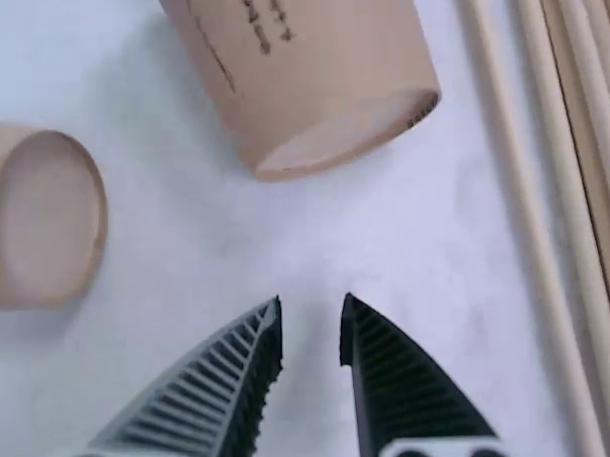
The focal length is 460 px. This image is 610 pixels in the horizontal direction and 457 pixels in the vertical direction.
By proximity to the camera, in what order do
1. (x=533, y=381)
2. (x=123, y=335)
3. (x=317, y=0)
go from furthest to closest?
(x=123, y=335) → (x=533, y=381) → (x=317, y=0)

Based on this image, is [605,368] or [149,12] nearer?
[605,368]

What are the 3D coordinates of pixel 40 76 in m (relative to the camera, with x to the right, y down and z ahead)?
(-0.110, -0.063, 0.191)

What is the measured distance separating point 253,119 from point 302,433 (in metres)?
0.097

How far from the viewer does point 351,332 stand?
11.9 cm

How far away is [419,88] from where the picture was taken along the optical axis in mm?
113

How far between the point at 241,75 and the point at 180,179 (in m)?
0.067

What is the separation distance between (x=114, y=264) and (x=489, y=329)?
0.426ft

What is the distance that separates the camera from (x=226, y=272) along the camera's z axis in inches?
6.26

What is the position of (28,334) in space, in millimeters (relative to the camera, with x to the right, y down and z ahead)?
(-104, 40, 173)

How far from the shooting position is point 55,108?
0.186 meters

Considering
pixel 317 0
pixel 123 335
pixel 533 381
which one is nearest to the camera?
pixel 317 0

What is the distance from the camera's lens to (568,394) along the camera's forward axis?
0.423ft

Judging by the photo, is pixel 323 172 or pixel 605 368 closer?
pixel 605 368

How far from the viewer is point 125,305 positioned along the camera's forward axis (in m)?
0.166

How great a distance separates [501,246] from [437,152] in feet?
0.117

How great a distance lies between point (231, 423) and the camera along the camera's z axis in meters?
0.087

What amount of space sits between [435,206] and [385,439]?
3.22 inches

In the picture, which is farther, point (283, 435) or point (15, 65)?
point (15, 65)

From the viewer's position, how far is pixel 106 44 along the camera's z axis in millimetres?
185

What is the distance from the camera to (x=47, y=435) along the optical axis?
16.5 cm

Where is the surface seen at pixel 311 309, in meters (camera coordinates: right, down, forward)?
(0.002, 0.027, 0.149)

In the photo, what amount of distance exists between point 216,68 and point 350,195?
2.34 inches
